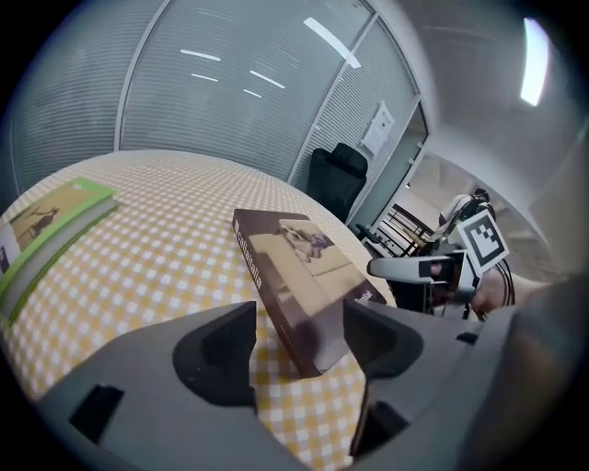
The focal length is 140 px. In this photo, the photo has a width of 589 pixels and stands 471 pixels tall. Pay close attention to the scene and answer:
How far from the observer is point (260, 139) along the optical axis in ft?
2.329

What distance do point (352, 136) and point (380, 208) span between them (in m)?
1.565

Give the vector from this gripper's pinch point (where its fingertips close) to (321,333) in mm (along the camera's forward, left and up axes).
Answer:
(2, -15, -37)

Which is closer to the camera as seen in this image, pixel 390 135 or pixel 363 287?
pixel 363 287

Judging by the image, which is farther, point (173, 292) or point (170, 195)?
point (170, 195)

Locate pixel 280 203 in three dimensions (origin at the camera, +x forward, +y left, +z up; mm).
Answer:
(400, 47, 93)

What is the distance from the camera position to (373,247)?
8.316ft

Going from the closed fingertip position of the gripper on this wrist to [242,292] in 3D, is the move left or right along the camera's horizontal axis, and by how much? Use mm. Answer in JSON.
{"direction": "left", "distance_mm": 68}

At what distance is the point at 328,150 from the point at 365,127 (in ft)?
1.478

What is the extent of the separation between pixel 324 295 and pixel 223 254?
0.454 feet

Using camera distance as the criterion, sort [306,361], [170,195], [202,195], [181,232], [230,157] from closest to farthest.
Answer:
[306,361]
[181,232]
[170,195]
[202,195]
[230,157]

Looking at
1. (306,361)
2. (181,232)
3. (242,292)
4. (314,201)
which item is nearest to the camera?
(306,361)

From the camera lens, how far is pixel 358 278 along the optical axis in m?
0.203

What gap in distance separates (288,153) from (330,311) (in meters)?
0.956

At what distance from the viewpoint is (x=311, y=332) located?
11.0 cm

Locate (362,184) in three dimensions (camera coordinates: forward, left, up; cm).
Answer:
(104.9, -54.3, 42.2)

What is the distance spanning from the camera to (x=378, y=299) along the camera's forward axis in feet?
0.588

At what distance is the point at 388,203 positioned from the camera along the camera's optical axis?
2.077 meters

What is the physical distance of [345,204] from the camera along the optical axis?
1087 mm

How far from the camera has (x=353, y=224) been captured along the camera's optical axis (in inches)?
83.18

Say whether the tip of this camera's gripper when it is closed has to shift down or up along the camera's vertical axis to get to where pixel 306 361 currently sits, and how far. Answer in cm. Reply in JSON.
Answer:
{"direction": "down", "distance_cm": 5.1}

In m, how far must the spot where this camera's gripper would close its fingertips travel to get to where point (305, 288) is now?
0.039

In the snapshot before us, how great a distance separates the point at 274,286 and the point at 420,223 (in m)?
2.926

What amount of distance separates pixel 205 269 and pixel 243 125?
32.15 inches

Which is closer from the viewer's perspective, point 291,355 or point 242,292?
point 291,355

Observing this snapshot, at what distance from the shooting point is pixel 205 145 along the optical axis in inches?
23.11

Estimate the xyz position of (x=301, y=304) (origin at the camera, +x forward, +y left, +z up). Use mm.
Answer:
(130, -5, -69)
